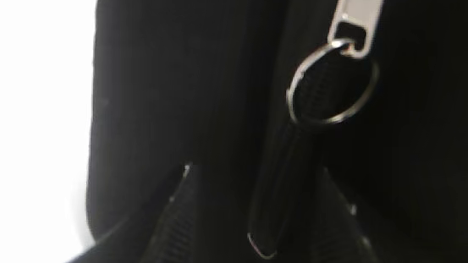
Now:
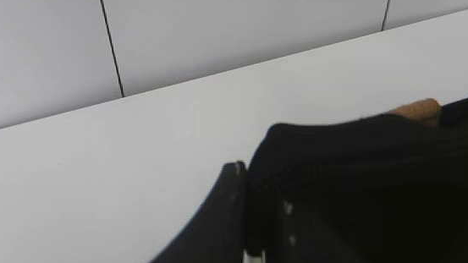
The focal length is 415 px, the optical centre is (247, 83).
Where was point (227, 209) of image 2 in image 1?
on the gripper
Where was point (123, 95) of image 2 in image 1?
out of view
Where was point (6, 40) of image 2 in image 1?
out of view
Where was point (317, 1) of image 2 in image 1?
out of view
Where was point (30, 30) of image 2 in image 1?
out of view
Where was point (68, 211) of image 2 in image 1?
out of view
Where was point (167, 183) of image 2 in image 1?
out of view
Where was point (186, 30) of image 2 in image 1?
out of view
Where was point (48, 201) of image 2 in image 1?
out of view
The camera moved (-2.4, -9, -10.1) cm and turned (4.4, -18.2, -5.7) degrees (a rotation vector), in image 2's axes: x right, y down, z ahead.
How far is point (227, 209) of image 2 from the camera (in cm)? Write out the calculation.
Match in image 1: it moves with the camera, so can't triangulate
Depth by eye ≈ 9.0 cm
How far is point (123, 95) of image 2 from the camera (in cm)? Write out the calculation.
Match in image 1: out of view, so can't triangulate
Depth by eye ≈ 54.7 cm
